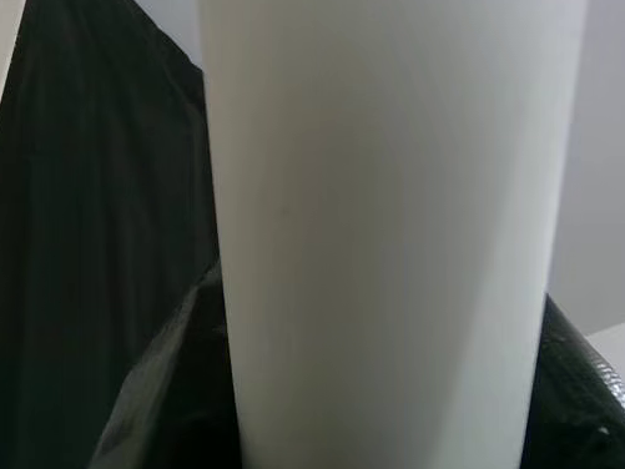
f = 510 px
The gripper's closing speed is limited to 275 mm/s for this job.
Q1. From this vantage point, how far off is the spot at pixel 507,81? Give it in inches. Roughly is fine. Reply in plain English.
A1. 2 in, roughly.

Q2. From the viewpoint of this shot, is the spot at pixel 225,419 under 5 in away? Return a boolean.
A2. true

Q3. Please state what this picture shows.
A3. The picture shows a close-up of a plain, pale cylindrical or tapered object in front of dark material and a light grey background.

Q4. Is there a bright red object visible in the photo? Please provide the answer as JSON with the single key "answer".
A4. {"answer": "no"}

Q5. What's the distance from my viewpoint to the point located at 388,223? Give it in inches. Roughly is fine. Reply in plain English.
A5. About 2 in.

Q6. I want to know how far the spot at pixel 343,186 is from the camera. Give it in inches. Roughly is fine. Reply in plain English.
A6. About 2 in from the camera.

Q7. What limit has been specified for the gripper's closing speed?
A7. The gripper's closing speed is limited to 275 mm/s.

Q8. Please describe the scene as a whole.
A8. A smooth, off-white object with a slight taper fills the centre of the view and blocks much of what lies behind it. A dark, fabric-like surface hangs on the left, and dark, shiny shapes appear near the bottom on both sides. The remaining background is a plain light grey.

